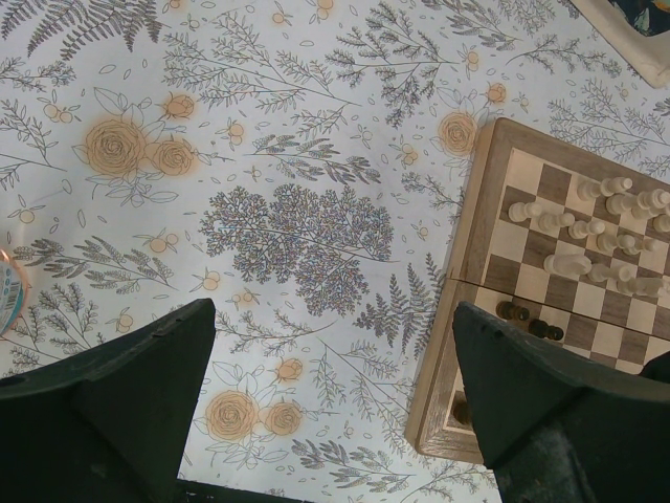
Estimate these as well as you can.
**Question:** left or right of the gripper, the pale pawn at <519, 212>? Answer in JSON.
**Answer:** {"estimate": "right"}

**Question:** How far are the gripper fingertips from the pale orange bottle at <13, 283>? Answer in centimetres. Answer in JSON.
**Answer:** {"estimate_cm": 23}

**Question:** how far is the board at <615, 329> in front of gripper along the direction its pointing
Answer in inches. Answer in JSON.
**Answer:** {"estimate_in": 4}

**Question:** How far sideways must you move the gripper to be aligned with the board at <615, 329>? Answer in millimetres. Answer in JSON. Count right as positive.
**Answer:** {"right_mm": 255}

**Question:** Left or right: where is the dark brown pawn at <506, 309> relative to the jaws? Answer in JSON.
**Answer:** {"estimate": "right"}

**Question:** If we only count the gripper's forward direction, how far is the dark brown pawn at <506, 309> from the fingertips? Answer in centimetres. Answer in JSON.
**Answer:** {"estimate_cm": 10}

